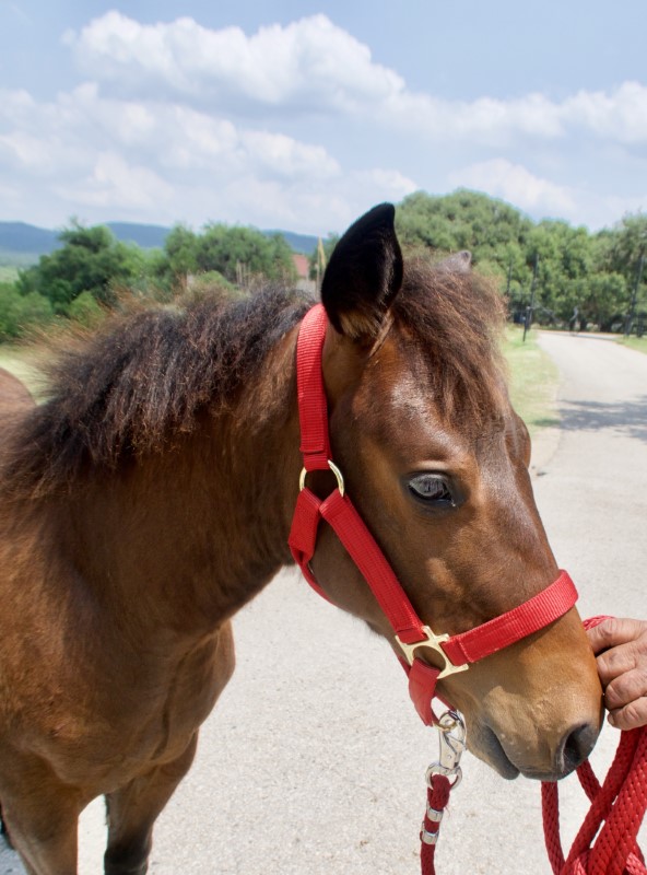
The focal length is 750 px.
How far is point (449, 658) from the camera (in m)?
0.55
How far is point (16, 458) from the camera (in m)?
0.69
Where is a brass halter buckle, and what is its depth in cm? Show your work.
Position in the image: (435, 648)
Edges: (396, 636), (467, 669)
Size in pixels = sqrt((467 - 396)**2 + (669 - 636)**2) = 78 px
Real size ~ 5.8 cm
Depth = focal length * real size / size in pixels = 750 * 5.8 / 78 = 55.8 cm
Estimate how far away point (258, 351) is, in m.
0.62
